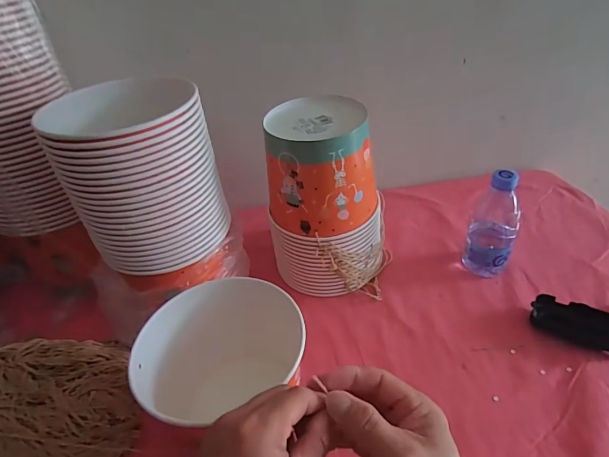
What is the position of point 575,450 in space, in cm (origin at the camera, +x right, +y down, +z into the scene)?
(27.2, 22.2, 38.9)

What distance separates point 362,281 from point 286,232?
0.132 meters

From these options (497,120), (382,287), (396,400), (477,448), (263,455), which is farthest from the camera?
(497,120)

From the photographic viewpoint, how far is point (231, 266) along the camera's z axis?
1.784 ft

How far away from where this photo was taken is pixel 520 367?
46.7cm

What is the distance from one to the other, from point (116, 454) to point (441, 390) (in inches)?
14.29

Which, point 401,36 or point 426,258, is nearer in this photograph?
point 426,258

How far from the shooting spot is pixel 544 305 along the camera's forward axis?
513 millimetres

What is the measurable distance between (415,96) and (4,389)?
2.490 ft

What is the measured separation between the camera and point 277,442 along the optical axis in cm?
26.1

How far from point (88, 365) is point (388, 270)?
0.416 m

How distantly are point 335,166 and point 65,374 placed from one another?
389 mm

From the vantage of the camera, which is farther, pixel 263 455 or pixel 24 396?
pixel 24 396

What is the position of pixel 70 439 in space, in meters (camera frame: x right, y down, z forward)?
(-0.236, 0.214, 0.418)

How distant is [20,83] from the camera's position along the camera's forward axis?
18.57 inches

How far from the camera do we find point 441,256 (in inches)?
24.50

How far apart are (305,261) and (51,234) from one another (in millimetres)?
349

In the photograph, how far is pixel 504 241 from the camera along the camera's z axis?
55.1 cm

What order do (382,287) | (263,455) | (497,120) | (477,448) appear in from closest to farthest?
(263,455)
(477,448)
(382,287)
(497,120)

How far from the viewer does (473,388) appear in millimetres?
455

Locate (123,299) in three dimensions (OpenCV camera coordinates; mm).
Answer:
(-227, 90, 520)

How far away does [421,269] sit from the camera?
605mm

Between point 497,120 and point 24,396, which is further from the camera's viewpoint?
point 497,120
